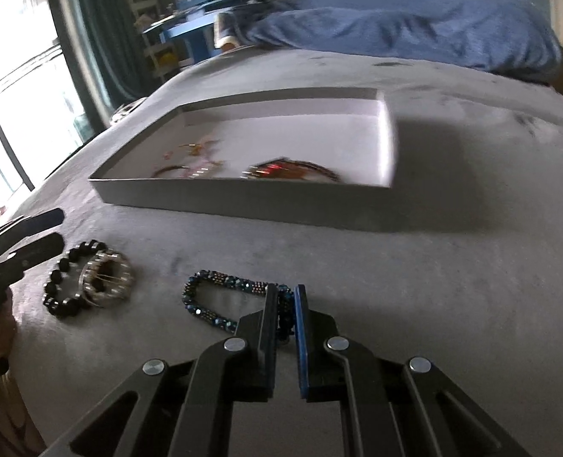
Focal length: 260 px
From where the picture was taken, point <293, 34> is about 0.816 meters away.
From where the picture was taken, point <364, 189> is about 0.137 meters away.
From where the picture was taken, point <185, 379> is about 0.068 meters away.
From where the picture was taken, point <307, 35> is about 0.797 meters away.
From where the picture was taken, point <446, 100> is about 0.316 meters away.
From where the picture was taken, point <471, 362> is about 0.087 meters away.
